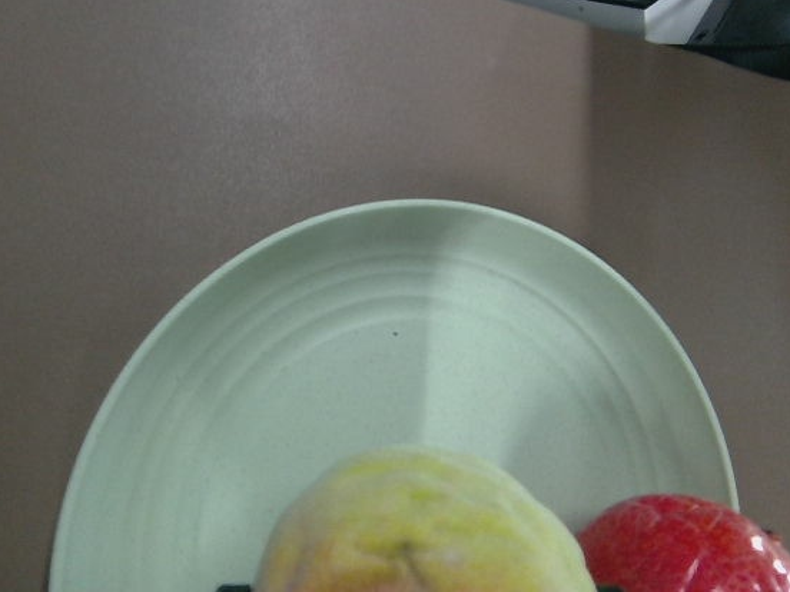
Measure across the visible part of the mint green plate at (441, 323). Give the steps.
Physical size ≈ 19.8 cm
Edges: (90, 430), (672, 335)
Apparent size = √((672 - 90)² + (430 - 335)²) = 590 px
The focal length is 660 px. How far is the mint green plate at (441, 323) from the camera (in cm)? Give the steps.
Distance from the camera = focal length · physical size / apparent size = 660 · 19.8 / 590 = 22.1 cm
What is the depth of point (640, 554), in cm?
19.5
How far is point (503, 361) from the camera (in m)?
0.248
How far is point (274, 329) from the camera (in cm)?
21.9
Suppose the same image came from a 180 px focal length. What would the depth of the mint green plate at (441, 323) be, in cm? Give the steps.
Distance from the camera = focal length · physical size / apparent size = 180 · 19.8 / 590 = 6.0 cm
